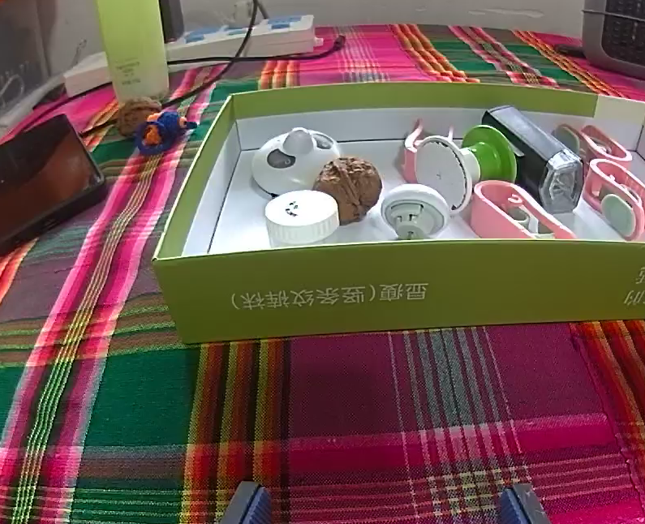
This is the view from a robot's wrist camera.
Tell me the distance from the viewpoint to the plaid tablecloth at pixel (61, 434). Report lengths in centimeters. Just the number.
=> 14
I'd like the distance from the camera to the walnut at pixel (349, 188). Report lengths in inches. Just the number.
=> 8
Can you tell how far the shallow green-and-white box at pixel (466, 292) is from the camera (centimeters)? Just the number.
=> 15
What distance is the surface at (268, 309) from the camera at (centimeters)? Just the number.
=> 15
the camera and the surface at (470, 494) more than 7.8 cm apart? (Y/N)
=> Y.
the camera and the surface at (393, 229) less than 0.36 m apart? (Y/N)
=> Y.
